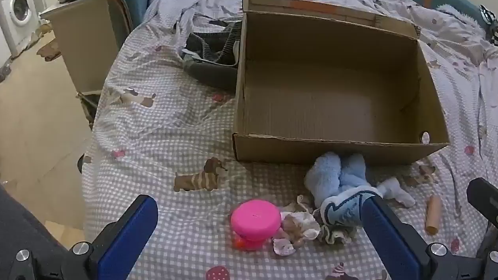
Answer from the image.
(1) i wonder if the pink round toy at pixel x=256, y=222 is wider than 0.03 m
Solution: yes
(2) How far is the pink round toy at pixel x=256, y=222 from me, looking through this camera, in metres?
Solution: 0.204
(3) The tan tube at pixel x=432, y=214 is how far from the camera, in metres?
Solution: 0.237
